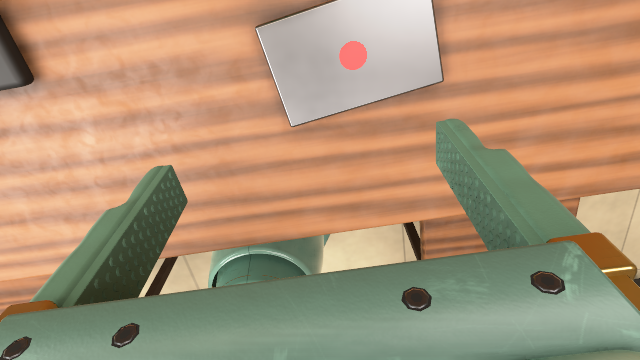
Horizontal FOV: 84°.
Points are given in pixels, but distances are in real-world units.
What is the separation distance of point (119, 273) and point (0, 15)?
53.1 cm

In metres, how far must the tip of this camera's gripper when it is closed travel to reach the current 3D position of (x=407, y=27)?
0.364

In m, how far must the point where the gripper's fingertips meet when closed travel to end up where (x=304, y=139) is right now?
0.384

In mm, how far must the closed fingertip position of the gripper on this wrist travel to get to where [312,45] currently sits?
342

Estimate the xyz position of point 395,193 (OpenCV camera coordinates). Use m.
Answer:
(0.123, 0.022, 0.579)

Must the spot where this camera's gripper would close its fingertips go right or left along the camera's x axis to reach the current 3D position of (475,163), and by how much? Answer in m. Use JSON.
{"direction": "right", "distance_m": 0.056}

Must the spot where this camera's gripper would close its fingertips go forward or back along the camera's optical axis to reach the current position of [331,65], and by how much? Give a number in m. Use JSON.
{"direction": "forward", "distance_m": 0.312}

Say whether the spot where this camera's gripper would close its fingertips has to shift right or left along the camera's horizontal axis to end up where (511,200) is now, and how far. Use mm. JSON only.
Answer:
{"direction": "right", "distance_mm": 57}

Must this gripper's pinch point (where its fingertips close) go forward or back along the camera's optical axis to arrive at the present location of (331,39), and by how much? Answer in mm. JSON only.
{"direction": "forward", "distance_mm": 297}

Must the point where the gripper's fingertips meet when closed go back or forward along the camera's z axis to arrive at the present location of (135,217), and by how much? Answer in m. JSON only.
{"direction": "back", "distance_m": 0.032}

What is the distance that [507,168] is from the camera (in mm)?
106

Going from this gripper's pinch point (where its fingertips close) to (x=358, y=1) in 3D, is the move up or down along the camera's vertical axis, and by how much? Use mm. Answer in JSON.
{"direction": "up", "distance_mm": 209}

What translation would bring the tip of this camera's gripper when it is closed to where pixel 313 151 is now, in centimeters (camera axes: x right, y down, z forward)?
(-0.3, -3.6, 38.9)

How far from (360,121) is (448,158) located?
0.397m

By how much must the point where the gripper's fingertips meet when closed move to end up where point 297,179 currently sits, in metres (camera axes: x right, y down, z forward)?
(-0.029, 0.006, 0.412)

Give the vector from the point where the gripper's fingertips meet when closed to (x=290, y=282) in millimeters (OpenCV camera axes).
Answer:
(1, 26, -87)

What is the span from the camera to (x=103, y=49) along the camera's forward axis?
468mm

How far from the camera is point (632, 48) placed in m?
0.477

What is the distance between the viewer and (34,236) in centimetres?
60.9

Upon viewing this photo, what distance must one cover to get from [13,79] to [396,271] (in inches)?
23.00
